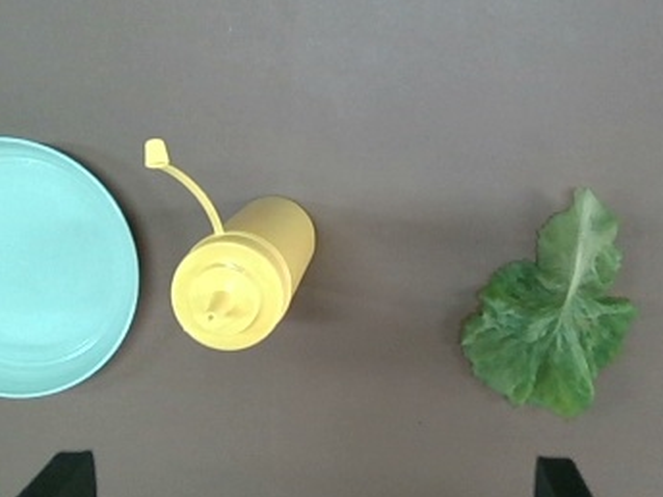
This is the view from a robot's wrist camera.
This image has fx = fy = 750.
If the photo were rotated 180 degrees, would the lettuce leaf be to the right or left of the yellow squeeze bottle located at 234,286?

left

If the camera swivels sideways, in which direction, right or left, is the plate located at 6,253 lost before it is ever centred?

right

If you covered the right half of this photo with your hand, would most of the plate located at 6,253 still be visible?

yes

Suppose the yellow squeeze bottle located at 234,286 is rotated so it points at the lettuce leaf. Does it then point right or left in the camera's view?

right

